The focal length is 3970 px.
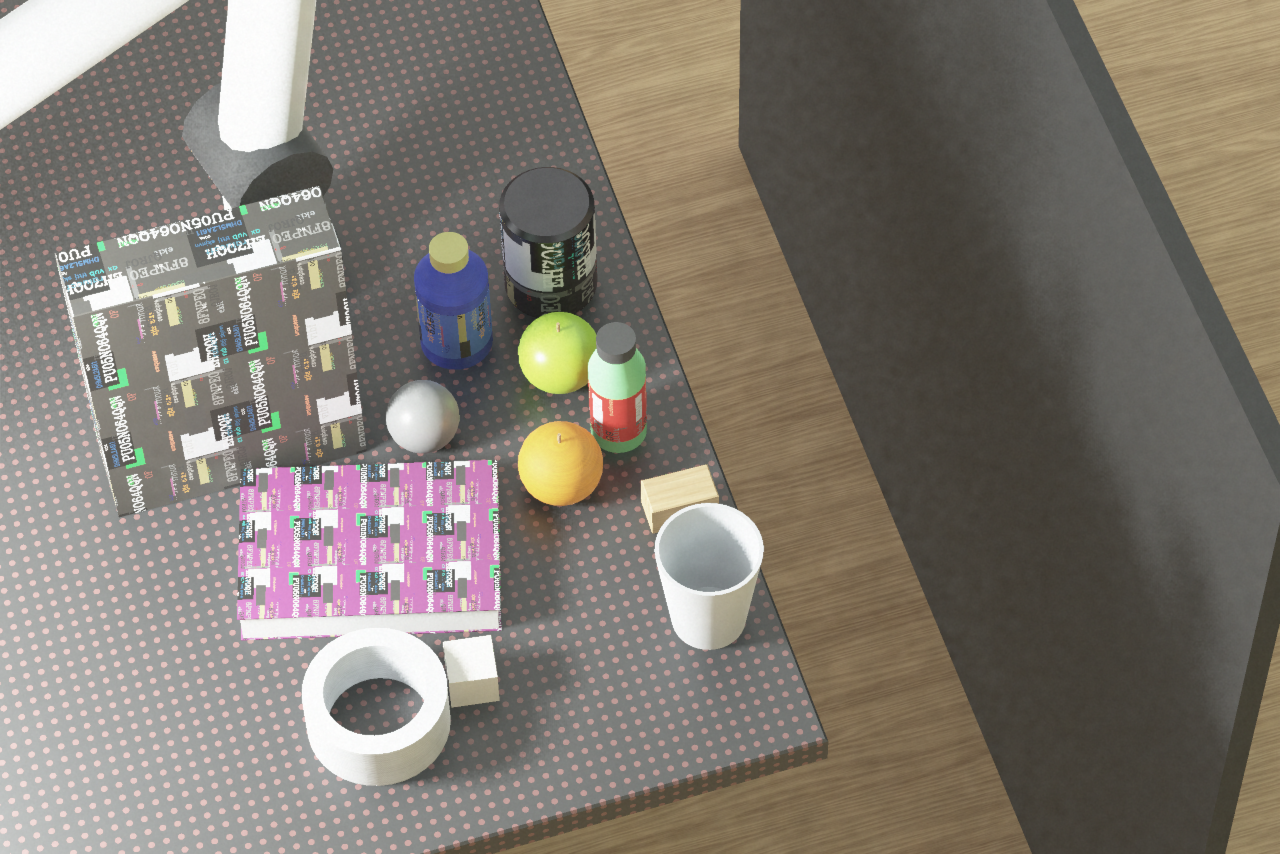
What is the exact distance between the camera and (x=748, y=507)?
4.123 metres

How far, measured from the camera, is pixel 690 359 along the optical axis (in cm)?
422.7

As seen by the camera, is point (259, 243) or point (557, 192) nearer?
point (259, 243)

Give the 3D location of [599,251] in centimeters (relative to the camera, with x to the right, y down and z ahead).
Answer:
(-3.2, -14.1, 318.7)

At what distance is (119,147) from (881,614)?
1125 millimetres

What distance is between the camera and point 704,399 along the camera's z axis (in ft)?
13.775

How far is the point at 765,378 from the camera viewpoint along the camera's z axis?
165.84 inches

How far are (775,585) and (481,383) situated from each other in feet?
3.308

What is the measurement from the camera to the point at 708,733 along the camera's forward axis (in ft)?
9.651

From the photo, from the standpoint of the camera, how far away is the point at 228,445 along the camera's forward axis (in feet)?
9.903

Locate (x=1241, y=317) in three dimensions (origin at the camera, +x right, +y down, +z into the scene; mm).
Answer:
(643, -117, 4248)

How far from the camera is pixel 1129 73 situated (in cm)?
443.3

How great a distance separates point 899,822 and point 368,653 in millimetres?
1102

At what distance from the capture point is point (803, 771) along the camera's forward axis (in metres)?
3.951

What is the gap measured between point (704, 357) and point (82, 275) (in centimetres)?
145.7

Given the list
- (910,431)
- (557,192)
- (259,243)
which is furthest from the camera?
(910,431)

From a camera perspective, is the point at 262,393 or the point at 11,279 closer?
the point at 262,393
